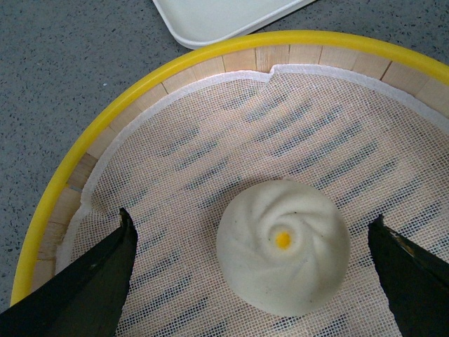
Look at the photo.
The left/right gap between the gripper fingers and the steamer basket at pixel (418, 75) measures 3in right.
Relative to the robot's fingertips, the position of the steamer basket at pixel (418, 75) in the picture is higher.
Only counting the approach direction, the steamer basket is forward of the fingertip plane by 2in.
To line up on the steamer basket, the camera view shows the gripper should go up.
